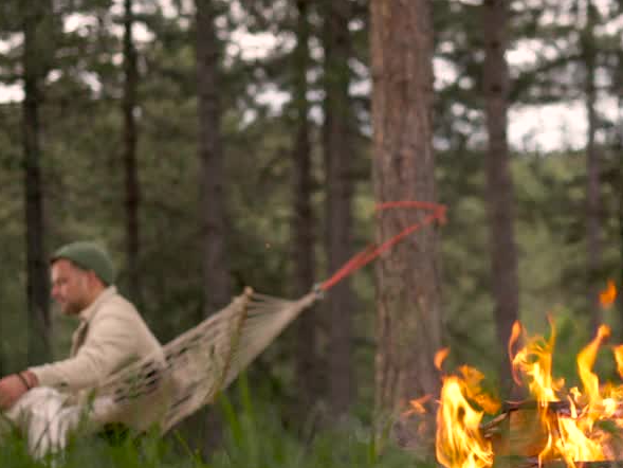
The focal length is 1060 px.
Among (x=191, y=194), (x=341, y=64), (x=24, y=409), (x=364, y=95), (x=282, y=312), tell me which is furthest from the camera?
(x=191, y=194)

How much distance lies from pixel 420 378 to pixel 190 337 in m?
2.20

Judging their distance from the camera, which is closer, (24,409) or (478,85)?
(24,409)

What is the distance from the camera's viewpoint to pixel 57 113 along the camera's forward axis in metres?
18.0

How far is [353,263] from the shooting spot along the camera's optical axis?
18.8ft

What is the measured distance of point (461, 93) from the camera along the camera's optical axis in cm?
1634

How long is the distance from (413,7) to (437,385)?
226 cm

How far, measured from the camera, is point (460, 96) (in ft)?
53.7

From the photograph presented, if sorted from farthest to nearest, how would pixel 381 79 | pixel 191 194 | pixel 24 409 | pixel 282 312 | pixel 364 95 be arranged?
pixel 191 194 → pixel 364 95 → pixel 381 79 → pixel 282 312 → pixel 24 409

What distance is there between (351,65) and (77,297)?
10596 millimetres

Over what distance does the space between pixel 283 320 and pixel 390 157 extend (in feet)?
5.77

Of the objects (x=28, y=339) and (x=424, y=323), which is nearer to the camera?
(x=28, y=339)

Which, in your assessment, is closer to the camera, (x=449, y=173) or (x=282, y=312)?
(x=282, y=312)

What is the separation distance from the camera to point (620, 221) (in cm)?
2072

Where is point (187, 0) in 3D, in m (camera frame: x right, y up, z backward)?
(-1.71, 3.28, -15.33)

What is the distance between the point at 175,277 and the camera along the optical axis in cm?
1840

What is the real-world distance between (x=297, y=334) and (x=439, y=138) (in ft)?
13.5

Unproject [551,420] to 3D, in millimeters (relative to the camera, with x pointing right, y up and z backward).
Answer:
(740, -578, -3219)

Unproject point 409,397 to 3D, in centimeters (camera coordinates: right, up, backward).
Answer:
(58, -97, -625)

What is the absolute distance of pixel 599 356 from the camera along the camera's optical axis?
3.77 meters

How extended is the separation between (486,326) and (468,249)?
223 cm

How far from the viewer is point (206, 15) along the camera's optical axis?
42.7ft

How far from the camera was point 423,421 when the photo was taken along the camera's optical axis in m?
3.63
